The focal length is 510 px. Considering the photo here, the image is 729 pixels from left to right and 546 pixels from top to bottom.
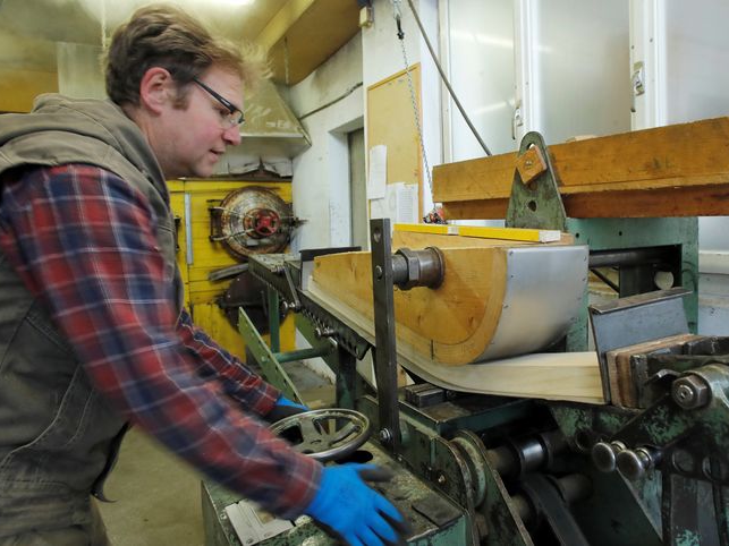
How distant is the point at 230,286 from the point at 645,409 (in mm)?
3931

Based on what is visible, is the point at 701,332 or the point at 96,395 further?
the point at 701,332

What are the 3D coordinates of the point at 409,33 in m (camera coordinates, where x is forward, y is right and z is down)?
(2.61, 0.23, -1.23)

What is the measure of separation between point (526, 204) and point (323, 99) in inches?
128

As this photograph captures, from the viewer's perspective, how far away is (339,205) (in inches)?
154

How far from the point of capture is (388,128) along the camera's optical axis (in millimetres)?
2835

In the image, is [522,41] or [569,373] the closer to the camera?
[569,373]

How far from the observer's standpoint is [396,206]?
2772 millimetres

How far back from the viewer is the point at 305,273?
154cm

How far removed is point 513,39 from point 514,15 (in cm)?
12

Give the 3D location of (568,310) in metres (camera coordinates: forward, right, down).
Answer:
(0.88, 0.36, 0.07)

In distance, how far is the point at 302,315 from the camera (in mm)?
1718

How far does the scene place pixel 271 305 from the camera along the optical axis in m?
3.03

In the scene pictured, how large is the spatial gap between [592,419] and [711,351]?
224mm

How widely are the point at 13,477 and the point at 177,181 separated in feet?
12.0

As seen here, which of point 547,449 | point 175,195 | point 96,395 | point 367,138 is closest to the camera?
point 96,395

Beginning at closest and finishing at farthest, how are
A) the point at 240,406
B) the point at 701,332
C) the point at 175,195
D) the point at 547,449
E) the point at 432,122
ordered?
the point at 547,449 < the point at 240,406 < the point at 701,332 < the point at 432,122 < the point at 175,195

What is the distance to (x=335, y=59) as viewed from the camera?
377 centimetres

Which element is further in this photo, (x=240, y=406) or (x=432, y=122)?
(x=432, y=122)

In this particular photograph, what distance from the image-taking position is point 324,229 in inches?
159

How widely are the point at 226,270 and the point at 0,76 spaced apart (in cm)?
285

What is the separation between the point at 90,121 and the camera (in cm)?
68

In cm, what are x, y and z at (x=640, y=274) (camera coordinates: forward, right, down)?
(121, 67, 0)
